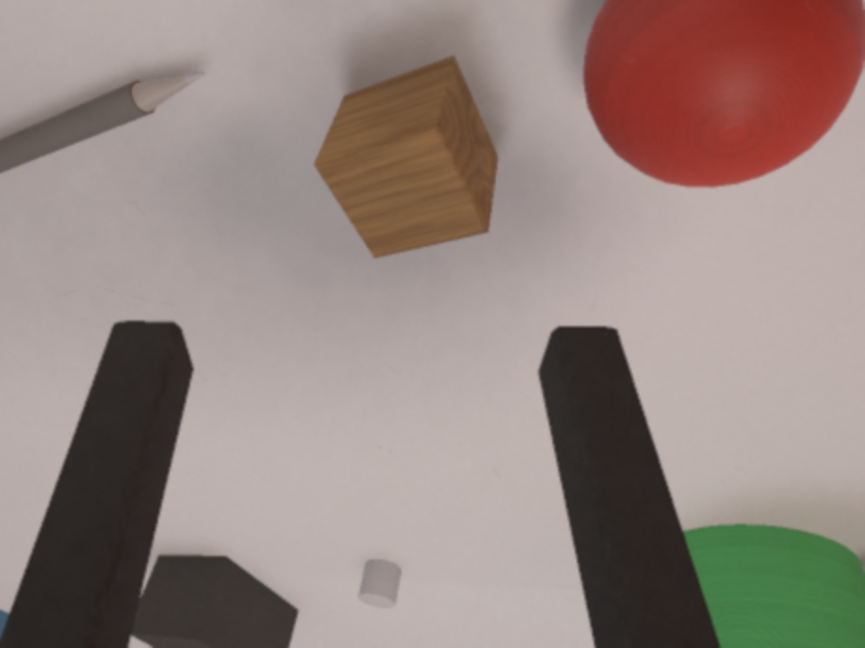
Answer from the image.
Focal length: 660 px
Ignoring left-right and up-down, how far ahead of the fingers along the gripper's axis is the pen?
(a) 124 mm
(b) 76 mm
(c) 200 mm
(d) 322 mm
b
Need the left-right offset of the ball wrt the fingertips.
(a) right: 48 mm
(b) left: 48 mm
a
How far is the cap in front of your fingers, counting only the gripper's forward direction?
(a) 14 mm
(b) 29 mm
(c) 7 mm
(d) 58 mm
d
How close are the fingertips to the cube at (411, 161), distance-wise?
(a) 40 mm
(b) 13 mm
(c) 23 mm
a
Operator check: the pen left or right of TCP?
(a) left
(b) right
a
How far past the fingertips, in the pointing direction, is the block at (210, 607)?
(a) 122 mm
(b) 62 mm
b
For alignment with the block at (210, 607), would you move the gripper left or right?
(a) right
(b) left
b
